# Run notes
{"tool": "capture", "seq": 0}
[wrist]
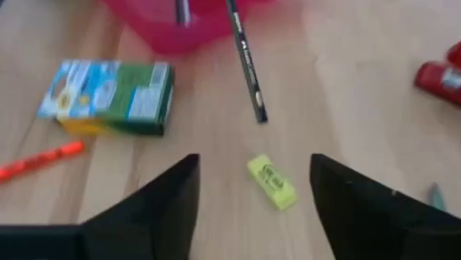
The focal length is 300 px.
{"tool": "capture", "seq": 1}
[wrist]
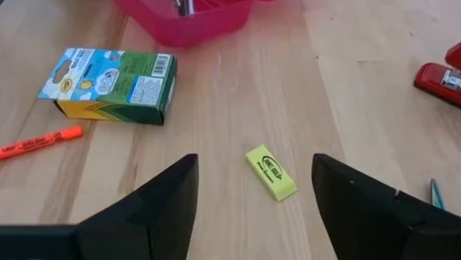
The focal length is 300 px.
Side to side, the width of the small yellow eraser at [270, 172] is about 2.1 centimetres.
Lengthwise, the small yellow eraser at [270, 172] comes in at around 4.9 centimetres.
